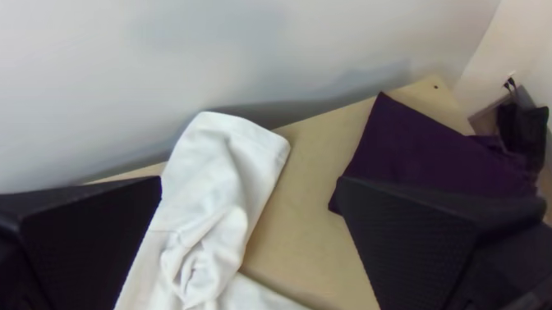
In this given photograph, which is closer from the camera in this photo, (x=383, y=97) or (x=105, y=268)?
(x=105, y=268)

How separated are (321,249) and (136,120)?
30.1 centimetres

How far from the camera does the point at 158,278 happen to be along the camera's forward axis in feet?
1.04

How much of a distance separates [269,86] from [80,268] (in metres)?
0.37

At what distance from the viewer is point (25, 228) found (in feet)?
0.12

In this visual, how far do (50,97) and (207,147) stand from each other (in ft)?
0.73

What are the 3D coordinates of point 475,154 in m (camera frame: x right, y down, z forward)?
(0.247, 0.010, 0.286)

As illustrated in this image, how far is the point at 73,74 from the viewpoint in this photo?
256 mm

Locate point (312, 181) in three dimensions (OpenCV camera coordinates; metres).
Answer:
(0.046, 0.034, 0.354)

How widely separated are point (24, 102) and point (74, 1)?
0.17 metres

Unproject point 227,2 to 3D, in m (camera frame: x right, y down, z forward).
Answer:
(-0.049, -0.158, 0.260)

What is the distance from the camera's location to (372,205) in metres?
0.09

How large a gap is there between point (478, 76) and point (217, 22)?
81.6 centimetres

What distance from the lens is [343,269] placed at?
12.19 inches

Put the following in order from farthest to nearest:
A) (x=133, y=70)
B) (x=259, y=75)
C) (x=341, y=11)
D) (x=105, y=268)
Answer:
(x=259, y=75)
(x=341, y=11)
(x=133, y=70)
(x=105, y=268)

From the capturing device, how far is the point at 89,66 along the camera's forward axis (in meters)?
0.26

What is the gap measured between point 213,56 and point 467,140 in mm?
333

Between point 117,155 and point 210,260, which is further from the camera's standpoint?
point 117,155

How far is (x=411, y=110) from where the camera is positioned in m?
0.33

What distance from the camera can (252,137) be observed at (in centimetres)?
36.2

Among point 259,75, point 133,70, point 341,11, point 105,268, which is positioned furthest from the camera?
point 259,75

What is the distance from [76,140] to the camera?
350 millimetres
